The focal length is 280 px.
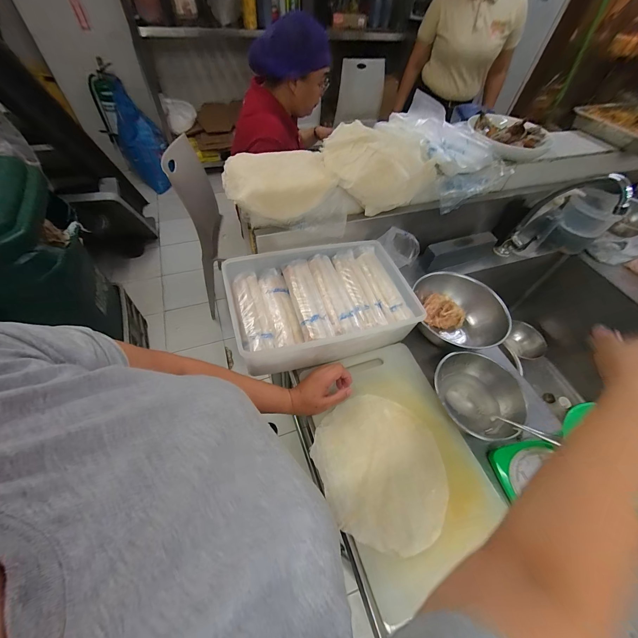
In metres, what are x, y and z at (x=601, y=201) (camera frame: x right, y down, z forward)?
(0.853, -0.355, 0.836)

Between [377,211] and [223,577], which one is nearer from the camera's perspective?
[223,577]

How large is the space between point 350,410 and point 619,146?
113.0 centimetres

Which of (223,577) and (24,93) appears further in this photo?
(24,93)

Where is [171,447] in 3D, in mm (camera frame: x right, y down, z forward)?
(-111, 97, 207)

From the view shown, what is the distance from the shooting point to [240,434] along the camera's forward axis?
24.7cm

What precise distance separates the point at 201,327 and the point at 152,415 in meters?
1.603

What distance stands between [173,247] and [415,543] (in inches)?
90.40

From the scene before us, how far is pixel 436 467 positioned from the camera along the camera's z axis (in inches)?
19.00

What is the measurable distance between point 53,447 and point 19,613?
0.072 m

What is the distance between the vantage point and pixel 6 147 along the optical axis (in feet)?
2.942

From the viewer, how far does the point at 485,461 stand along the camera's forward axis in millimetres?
530

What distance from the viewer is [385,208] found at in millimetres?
657

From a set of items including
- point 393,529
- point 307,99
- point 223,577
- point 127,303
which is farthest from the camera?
point 127,303

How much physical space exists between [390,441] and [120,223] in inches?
79.90

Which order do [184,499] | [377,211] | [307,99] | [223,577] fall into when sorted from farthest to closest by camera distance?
[307,99]
[377,211]
[184,499]
[223,577]

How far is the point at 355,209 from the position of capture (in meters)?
0.662

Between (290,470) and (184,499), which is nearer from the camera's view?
(184,499)

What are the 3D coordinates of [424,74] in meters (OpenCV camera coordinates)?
(0.610, -1.416, 1.601)

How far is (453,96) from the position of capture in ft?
5.390

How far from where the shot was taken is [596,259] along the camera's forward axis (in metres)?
0.923

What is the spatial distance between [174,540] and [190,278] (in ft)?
6.819

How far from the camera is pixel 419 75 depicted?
5.371 feet
